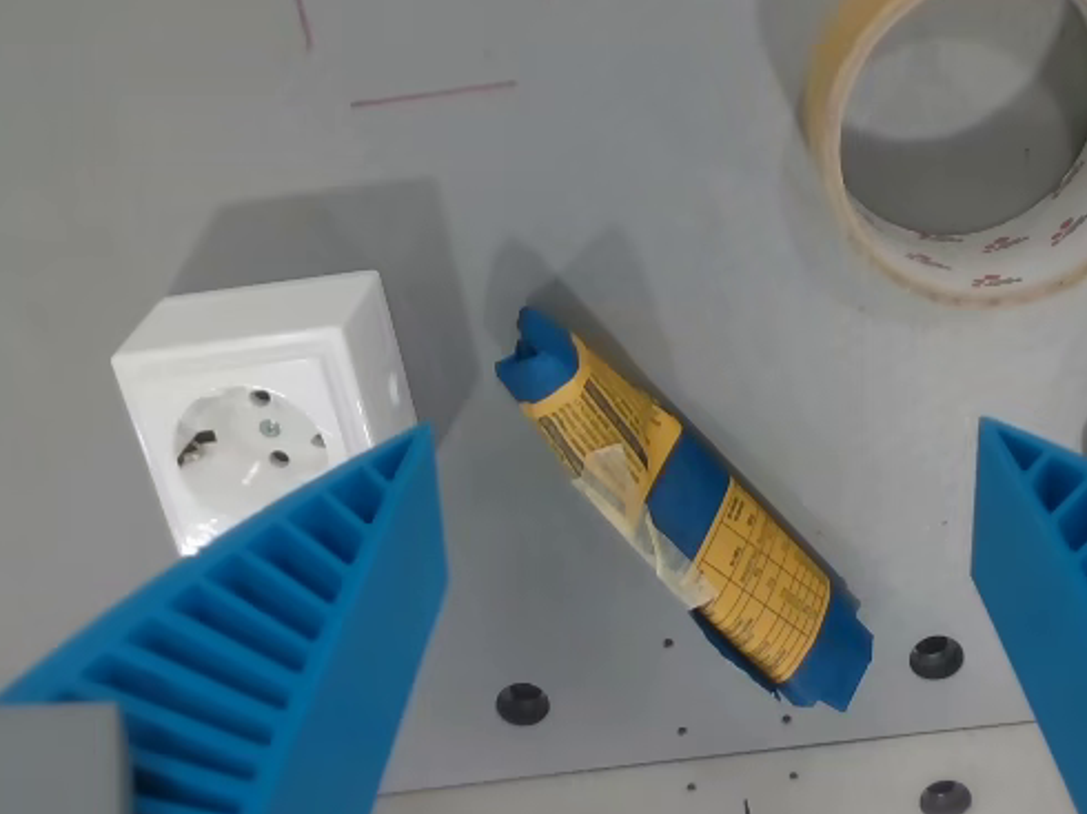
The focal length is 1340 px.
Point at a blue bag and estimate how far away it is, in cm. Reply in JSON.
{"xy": [679, 506], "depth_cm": 39.4}
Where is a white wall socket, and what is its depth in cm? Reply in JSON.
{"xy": [265, 402], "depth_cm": 36.8}
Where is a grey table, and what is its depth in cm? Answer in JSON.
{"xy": [653, 191], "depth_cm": 37.7}
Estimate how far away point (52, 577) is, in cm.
42.5
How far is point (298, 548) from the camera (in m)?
0.121
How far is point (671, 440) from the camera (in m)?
0.398
